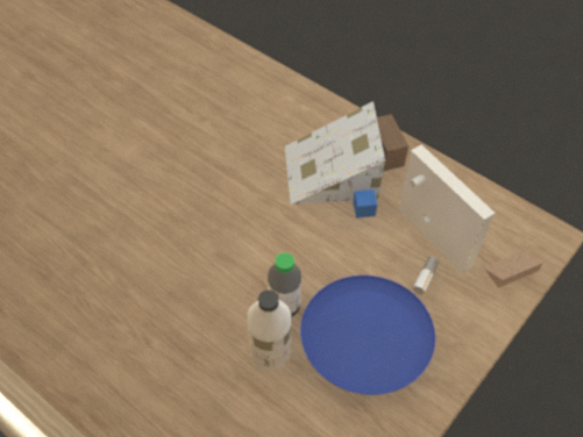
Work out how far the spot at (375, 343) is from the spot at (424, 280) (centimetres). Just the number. 14.4
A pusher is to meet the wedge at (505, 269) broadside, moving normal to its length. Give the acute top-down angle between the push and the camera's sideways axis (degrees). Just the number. 64
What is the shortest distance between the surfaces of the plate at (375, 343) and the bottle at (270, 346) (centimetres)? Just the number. 1.8
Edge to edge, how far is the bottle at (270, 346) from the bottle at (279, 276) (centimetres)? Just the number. 3.3
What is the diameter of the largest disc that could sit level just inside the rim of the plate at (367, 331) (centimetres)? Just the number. 21.6
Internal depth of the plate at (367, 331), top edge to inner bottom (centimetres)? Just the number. 2.0
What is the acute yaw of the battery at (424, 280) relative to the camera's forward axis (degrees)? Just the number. 26
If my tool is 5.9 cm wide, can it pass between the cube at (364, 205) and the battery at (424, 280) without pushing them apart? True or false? true
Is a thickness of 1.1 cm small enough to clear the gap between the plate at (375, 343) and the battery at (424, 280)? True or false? true
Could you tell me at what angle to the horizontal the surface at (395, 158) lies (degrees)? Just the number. 90
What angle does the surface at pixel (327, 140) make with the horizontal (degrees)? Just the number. 33
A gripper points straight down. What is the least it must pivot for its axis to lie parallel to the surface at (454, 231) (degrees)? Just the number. 0
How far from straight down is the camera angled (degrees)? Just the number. 37
